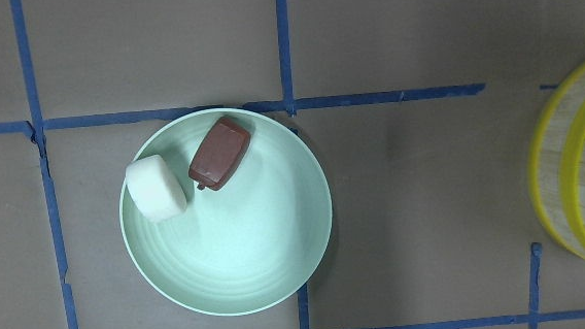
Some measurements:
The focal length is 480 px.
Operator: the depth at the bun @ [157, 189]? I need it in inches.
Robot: 16 inches
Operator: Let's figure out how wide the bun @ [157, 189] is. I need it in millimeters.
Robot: 42 millimeters
